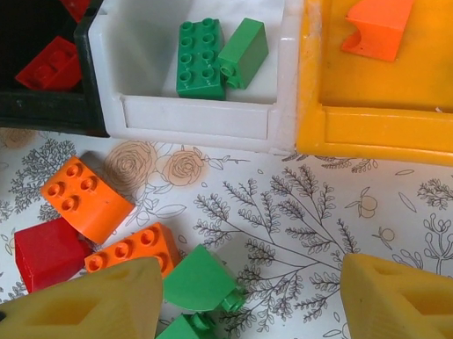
Query: Suppose you drive the end effector forward by 0.07 meters. Would you still come up short of the green lego @ <243, 54>?
A: Yes
B: No
Result: A: Yes
Query: How far do you have to raise or lower the gripper, in its own frame, to point straight at the green lego @ <243, 54>?
A: up by 0.03 meters
B: down by 0.03 meters
Result: A: up by 0.03 meters
Query: What advance is still needed to bring the fingertips level with the orange-yellow container @ <447, 104>?
A: 0.05 meters
B: 0.09 meters
C: 0.03 meters
D: 0.14 meters
Result: D: 0.14 meters
Query: need to line up on the orange-yellow container @ <447, 104>, how much each way
A: left by 0.13 meters and up by 0.00 meters
B: right by 0.13 meters and up by 0.00 meters
Result: B: right by 0.13 meters and up by 0.00 meters
